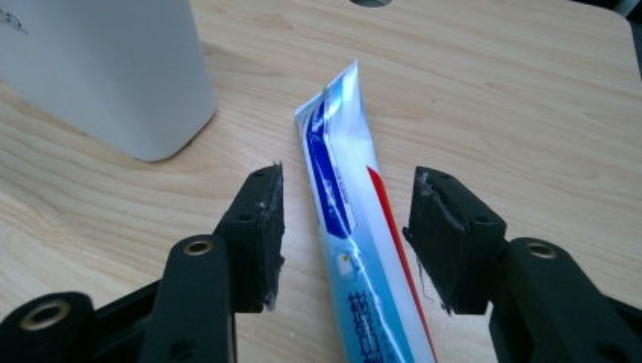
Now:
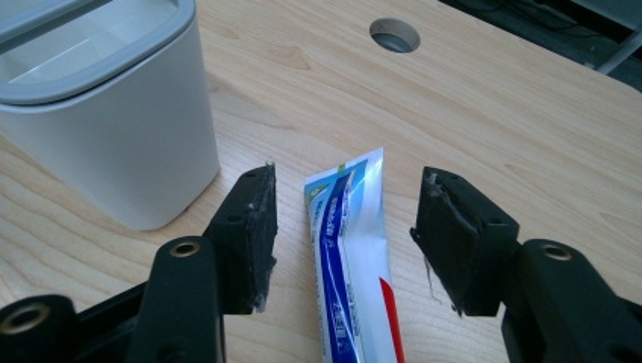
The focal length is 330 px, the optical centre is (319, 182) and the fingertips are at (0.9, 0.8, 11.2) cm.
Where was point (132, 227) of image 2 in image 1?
[142, 157]
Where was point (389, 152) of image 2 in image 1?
[372, 83]
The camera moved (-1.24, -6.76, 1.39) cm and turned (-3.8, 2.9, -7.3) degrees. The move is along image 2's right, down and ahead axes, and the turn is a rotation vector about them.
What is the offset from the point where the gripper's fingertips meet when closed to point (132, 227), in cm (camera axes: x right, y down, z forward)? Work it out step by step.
Same point in image 1: (142, 157)
Lens distortion: small
Without the rotation = (142, 157) rotated by (3.8, -2.9, 7.3) degrees = (124, 110)
Disparity in y = 110 - 227 = -117 px
Pixels from centre = 110 - 182 = -72 px
Depth = (focal length * move down - pixels from centre * move ahead) / disparity = (330 * (-6.76) - (-72) * 1.39) / (-117) = (-2230.8 - (-100.08)) / (-117) = -2130.72 / (-117) = 18.2 cm
Right of the camera = (x - centre x) * depth / focal length = (132 - 319) * 18.2 / 330 = -10.3 cm
Down from the camera = (y - centre y) * depth / focal length = (227 - 182) * 18.2 / 330 = 2.5 cm
From the fingertips = (right, down, depth) - fingertips = (-10.3, 2.5, 18.2) - (0.9, 0.8, 11.2) = (-11.2, 1.7, 7.0) cm
Between the fingers? no
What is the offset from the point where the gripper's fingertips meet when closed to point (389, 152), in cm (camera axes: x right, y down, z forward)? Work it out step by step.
Same point in image 1: (372, 83)
Lens distortion: small
Without the rotation = (372, 83) rotated by (3.8, -2.9, 7.3) degrees = (370, 66)
Disparity in y = 66 - 152 = -86 px
Pixels from centre = 66 - 182 = -116 px
Depth = (focal length * move down - pixels from centre * move ahead) / disparity = (330 * (-6.76) - (-116) * 1.39) / (-86) = (-2230.8 - (-161.24)) / (-86) = -2069.56 / (-86) = 24.1 cm
Right of the camera = (x - centre x) * depth / focal length = (389 - 319) * 24.1 / 330 = 5.1 cm
Down from the camera = (y - centre y) * depth / focal length = (152 - 182) * 24.1 / 330 = -2.2 cm
From the fingertips = (right, down, depth) - fingertips = (5.1, -2.2, 24.1) - (0.9, 0.8, 11.2) = (4.2, -3.0, 12.9) cm
Between the fingers? no
